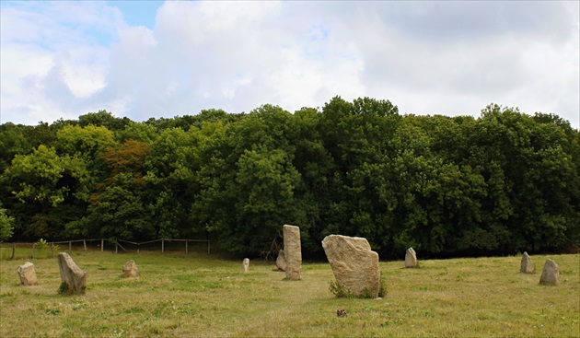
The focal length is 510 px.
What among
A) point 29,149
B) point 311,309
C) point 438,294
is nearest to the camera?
point 311,309

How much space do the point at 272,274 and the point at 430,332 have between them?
17.1 m

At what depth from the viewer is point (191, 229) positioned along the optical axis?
2119 inches

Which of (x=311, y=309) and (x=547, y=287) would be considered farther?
(x=547, y=287)

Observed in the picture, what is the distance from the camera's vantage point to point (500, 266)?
27.5m

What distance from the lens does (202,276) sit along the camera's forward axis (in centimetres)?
2648

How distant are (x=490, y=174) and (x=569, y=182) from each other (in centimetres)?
635

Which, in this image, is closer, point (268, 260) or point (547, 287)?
point (547, 287)

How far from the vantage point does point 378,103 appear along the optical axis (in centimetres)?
4675

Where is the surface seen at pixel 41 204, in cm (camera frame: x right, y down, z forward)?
(-2782, 403, 5775)

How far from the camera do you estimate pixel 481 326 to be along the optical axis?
11617mm

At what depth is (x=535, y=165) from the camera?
42.1 meters

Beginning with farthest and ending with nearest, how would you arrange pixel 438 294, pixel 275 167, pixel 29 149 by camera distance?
pixel 29 149 > pixel 275 167 > pixel 438 294

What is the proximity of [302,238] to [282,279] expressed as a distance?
18187 mm

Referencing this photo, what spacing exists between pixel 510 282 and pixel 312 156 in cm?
2649

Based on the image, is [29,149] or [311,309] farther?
[29,149]

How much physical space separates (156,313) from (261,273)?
14423 millimetres

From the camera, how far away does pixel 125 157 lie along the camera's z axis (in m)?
55.4

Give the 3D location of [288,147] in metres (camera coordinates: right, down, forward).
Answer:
(-0.12, -1.83, 44.59)

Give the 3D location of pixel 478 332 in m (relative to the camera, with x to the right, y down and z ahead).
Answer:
(4.08, 3.53, 11.15)

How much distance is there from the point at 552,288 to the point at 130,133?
2062 inches

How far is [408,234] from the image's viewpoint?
137ft

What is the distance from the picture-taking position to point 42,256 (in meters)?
43.4
